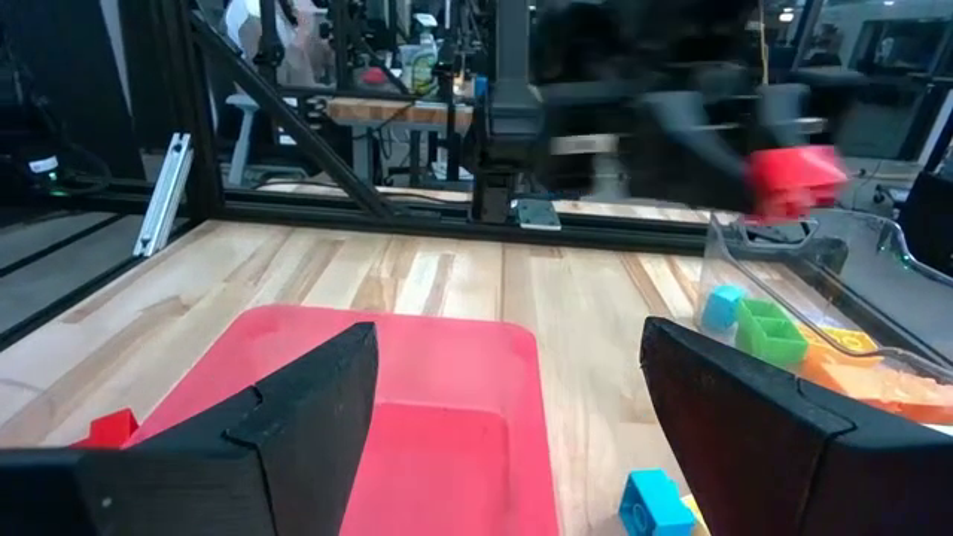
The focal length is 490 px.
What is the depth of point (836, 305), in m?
0.494
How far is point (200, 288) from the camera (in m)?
0.458
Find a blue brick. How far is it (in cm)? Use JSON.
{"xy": [652, 512], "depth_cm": 23.4}
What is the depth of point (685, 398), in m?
0.088
